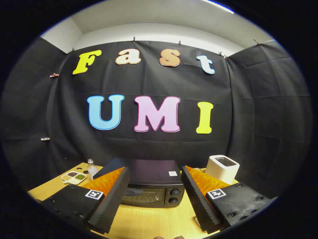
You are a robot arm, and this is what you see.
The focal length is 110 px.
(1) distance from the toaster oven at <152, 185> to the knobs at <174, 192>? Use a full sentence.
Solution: The direct distance between the toaster oven at <152, 185> and the knobs at <174, 192> works out to 0.084 meters.
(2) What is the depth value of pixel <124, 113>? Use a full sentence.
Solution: From the lens, pixel <124, 113> is about 0.823 meters away.
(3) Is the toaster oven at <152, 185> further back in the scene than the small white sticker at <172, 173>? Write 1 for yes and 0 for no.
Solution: 0
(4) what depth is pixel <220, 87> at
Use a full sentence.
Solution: The depth of pixel <220, 87> is 0.951 meters.
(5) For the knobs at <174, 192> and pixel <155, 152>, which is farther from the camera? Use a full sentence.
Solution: Of the knobs at <174, 192> and pixel <155, 152>, the more remote from the camera is pixel <155, 152>.
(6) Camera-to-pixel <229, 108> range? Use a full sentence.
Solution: The distance between the lens and pixel <229, 108> is 0.952 meters.
